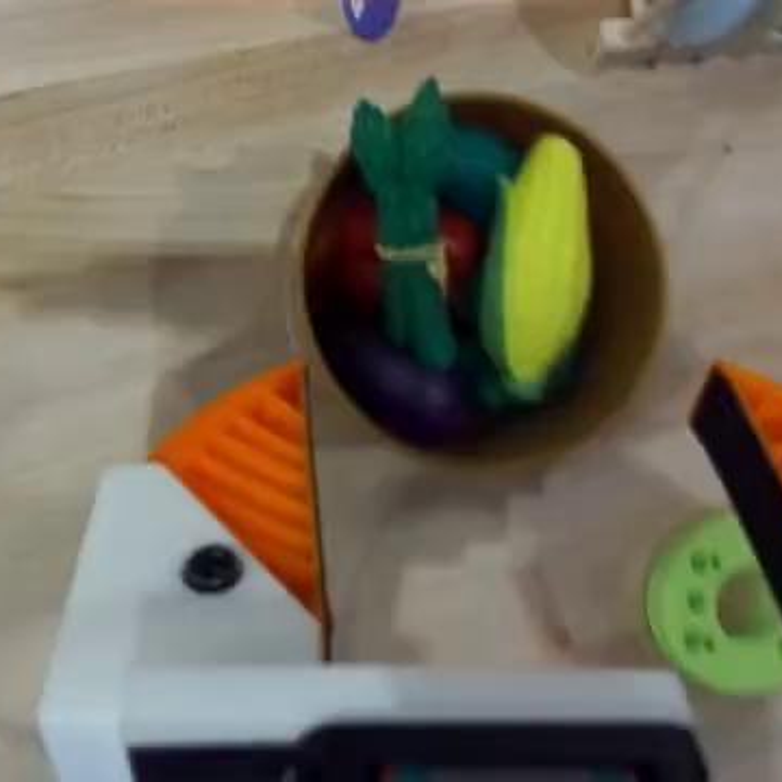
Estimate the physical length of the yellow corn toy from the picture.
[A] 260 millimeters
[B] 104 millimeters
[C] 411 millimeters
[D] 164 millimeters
[B]
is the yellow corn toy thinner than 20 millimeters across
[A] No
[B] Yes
[A]
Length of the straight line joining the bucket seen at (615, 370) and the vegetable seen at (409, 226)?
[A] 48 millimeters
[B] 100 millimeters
[B]
